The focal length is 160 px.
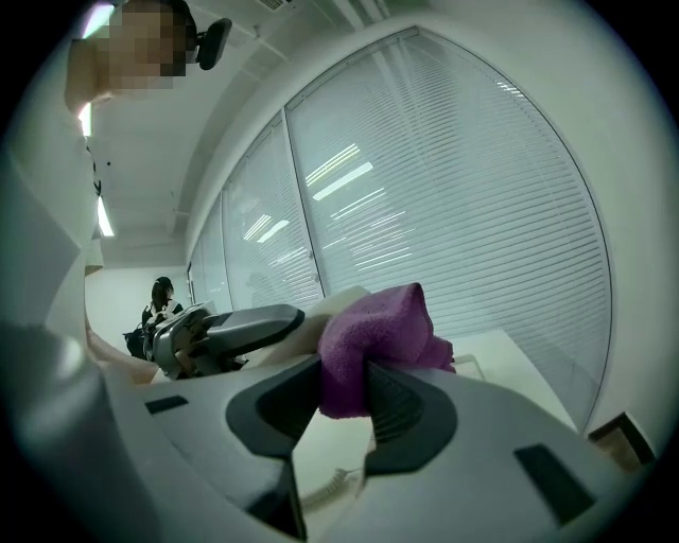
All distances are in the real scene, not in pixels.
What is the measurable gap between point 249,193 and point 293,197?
56.8cm

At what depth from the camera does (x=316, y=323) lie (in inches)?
4.99

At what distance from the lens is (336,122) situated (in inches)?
24.59

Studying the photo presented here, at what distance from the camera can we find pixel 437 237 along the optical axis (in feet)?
1.498

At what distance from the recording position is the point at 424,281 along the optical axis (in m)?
0.489

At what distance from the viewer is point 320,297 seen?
711 mm

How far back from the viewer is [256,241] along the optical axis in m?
1.011

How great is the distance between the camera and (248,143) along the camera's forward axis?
1.078 meters

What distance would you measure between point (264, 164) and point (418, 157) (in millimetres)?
1030

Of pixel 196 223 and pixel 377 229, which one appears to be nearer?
pixel 377 229

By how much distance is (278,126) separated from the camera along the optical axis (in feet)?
2.925

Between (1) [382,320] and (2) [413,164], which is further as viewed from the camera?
(2) [413,164]

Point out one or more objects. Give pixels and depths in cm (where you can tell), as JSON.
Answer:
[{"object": "coiled cord", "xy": [331, 484]}, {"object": "cloth", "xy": [373, 337], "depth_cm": 9.5}]

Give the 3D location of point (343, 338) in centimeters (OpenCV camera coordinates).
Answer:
(0.2, 4.3, 9.6)

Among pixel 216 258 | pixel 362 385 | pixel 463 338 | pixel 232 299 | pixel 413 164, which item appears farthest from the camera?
pixel 216 258

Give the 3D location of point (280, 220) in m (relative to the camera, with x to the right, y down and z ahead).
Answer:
(-0.342, -0.290, 0.855)

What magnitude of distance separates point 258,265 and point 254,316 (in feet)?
3.336

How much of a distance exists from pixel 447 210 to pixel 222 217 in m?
1.875
